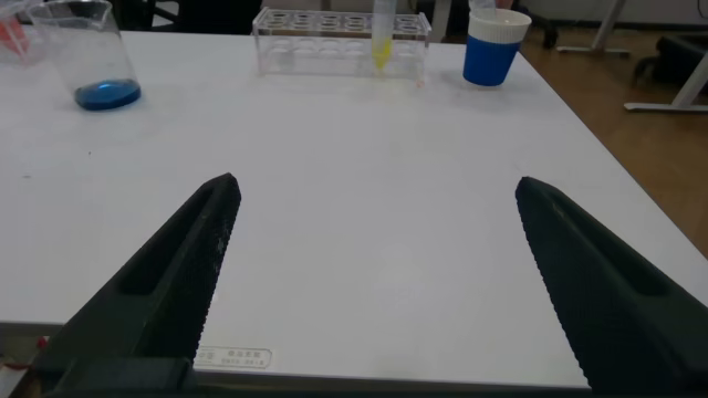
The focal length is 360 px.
Operator: Can you tell me whether pixel (301, 169) or pixel (388, 85) is closer to the camera?
Robot: pixel (301, 169)
Operator: Can you tell me whether pixel (678, 117) or pixel (639, 37) is closer to the camera?
Robot: pixel (678, 117)
Operator: Can you tell me whether pixel (228, 312) or pixel (386, 178) is closer to the camera?
Robot: pixel (228, 312)
Operator: Along the viewing direction, how far away is pixel (377, 149)? (Unit: cm) Leave out the unit.
Robot: 39.7
Operator: distance from pixel (388, 85) to pixel (639, 37)? (Unit: cm) Leave out the unit.
Robot: 368.2
